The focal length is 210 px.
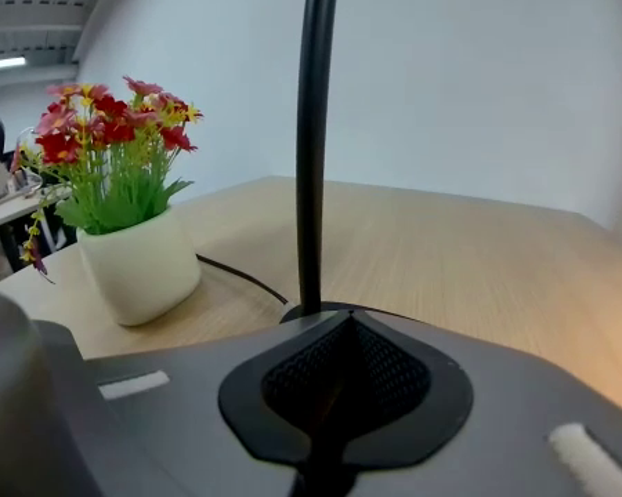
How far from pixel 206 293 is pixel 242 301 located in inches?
1.50

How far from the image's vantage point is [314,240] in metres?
0.108

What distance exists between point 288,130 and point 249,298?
0.559m

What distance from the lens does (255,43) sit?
48.4cm

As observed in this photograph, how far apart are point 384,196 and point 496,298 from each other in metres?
0.322

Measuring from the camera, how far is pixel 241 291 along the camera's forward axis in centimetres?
18.8

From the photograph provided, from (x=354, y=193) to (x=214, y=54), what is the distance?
0.766 metres

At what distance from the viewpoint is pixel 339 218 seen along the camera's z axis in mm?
324

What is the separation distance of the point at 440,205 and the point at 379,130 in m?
0.251

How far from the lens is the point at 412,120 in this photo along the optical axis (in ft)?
1.326

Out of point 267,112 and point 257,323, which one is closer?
point 257,323

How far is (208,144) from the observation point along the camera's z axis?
2.477 ft

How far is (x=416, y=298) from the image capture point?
0.543ft

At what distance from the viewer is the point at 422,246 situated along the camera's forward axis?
236mm

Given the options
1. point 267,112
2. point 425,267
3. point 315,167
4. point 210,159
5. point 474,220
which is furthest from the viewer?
point 210,159

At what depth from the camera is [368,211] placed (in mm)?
346

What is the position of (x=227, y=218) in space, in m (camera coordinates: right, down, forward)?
(-0.140, -0.046, 0.342)

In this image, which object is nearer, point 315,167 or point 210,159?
point 315,167

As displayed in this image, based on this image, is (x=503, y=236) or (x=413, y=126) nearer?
(x=503, y=236)

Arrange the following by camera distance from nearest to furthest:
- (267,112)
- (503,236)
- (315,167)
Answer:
1. (315,167)
2. (503,236)
3. (267,112)

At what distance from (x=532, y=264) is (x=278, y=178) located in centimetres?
61.4

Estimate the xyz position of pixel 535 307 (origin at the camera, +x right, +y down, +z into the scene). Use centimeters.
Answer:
(19.7, 6.4, 12.4)

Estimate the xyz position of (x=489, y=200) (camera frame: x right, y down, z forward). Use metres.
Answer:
(0.430, -0.103, 0.382)
